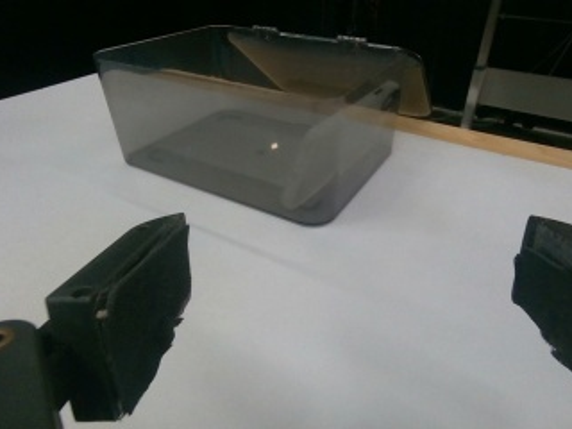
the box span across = 25cm.
